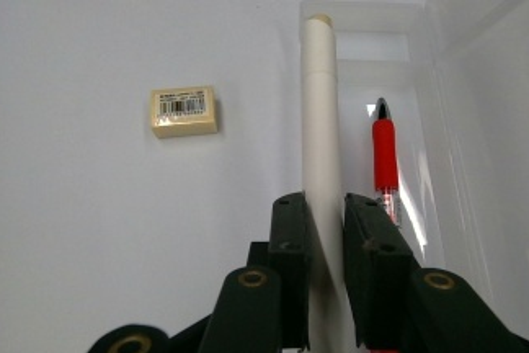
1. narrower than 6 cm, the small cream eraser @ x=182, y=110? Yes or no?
yes
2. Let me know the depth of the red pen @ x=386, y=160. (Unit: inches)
roughly 6.9 in
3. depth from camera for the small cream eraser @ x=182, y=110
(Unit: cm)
roughly 18.0 cm
